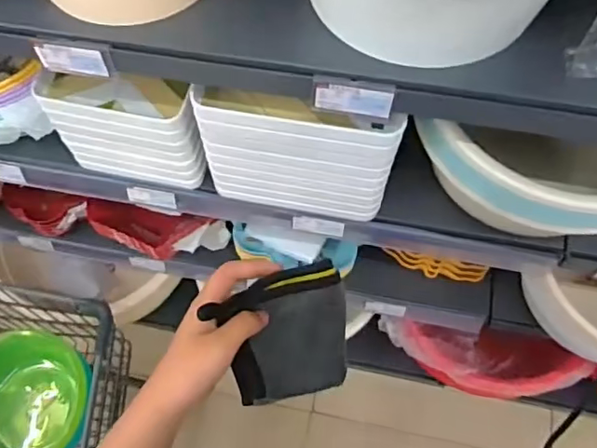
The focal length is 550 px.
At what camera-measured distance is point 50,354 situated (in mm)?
972

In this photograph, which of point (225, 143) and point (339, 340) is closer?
point (339, 340)

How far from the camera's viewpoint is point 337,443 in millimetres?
1422

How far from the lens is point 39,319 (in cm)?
91.4

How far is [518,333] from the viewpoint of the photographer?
1.090 m

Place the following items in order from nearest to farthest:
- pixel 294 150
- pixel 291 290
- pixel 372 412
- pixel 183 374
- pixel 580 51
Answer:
pixel 183 374, pixel 291 290, pixel 580 51, pixel 294 150, pixel 372 412

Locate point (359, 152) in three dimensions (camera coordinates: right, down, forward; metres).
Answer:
(0.069, -0.080, 0.635)

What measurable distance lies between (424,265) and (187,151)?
1.681 feet

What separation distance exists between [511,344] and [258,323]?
0.837 meters

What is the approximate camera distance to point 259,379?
1.357 feet

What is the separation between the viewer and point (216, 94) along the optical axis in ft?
2.173

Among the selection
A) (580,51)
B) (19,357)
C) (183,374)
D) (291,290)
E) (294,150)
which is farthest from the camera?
(19,357)

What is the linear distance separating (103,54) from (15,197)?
60.7 cm

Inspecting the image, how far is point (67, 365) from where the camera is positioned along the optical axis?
39.01 inches

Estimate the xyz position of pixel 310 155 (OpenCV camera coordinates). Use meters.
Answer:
(0.014, -0.082, 0.677)

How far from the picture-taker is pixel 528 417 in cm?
137.6

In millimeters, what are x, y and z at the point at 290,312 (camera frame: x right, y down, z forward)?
(-7, 69, 426)

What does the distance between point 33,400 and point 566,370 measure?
1.023 m

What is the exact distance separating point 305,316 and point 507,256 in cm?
59.1

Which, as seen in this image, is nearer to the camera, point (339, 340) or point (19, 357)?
point (339, 340)

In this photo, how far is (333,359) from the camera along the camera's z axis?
43.0cm

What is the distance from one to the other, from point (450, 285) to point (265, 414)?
666mm
